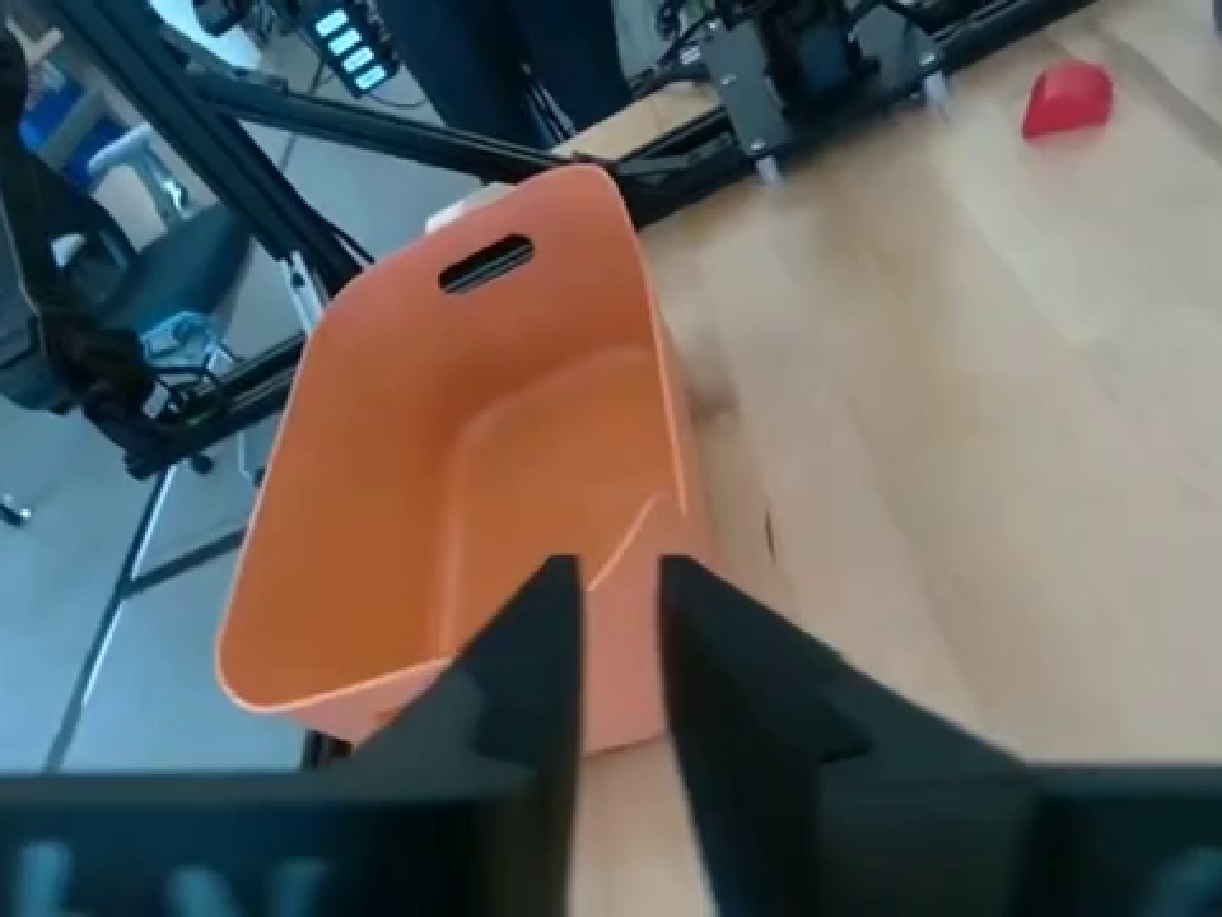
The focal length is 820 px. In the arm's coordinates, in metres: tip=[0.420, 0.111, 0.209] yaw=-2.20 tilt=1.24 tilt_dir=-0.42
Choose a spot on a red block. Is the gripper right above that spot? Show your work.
Red block: pixel (1070, 103)
Going straight down, the gripper lands: below the picture
Offset right in the picture ≈ 0.183 m
Offset up in the picture ≈ 0.357 m
Picture right, in the arm's axes = (cos(yaw), sin(yaw)) = (cos(-2.20), sin(-2.20)) = (-0.589, -0.808)
Picture up, in the arm's axes = (-sin(yaw), cos(yaw)) = (0.808, -0.589)
Move = offset right × picture right + offset up × picture up = 0.183 × (-0.589, -0.808) + 0.357 × (0.808, -0.589) = (0.181, -0.358) m
Target = tip + move = (0.420, 0.111) + (0.181, -0.358) = (0.601, -0.247) m
Length of the move = √(0.181² + (-0.358)²) = 0.401 m
Lined up (within 0.02 m)? 0.401 ≥ 0.02, so no
